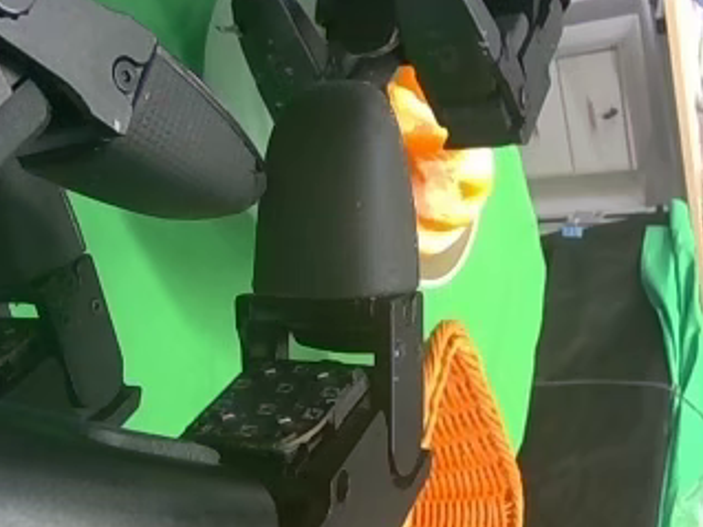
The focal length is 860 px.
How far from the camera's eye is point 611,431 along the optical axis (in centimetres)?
114.3

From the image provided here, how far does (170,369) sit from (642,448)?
2.919 ft

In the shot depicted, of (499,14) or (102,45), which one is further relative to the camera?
(499,14)

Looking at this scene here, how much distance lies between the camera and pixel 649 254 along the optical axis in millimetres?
1336

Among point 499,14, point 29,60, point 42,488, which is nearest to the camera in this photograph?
point 42,488

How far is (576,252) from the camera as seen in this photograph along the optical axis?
1.39 meters

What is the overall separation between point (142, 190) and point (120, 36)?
0.03 metres

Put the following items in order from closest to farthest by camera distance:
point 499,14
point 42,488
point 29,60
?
1. point 42,488
2. point 29,60
3. point 499,14

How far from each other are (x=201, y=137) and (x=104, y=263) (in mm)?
206

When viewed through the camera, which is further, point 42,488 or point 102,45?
point 102,45

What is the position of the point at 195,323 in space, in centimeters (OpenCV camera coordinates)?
(-7.2, 2.7, 38.8)

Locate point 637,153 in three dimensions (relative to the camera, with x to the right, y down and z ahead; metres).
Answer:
(0.760, -0.293, 2.361)

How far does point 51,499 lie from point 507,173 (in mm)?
792

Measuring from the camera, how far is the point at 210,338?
0.40m

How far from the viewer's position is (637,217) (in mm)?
1412

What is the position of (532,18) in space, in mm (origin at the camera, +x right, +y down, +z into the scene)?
(55, -76, 273)

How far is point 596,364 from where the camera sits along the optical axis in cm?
122.3

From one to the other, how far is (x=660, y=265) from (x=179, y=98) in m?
1.27

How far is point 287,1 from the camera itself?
260 mm

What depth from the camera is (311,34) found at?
26.2cm

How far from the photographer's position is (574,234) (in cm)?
142.1

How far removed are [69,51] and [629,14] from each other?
2.31 meters
